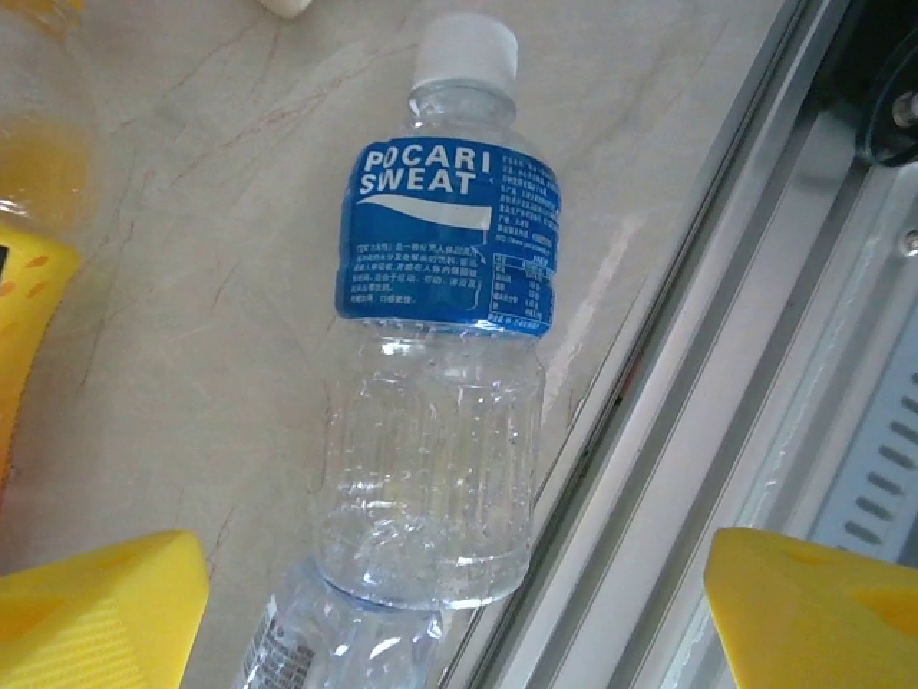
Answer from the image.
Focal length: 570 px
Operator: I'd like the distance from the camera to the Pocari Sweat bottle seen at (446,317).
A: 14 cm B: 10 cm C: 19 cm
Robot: A
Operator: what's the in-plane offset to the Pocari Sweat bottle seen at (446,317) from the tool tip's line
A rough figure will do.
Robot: 0 cm left / 2 cm up.
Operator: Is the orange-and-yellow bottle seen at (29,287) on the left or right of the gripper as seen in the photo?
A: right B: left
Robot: B
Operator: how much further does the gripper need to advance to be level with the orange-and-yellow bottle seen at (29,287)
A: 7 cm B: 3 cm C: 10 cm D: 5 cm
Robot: A
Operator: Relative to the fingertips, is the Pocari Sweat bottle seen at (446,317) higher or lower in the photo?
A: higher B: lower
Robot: A
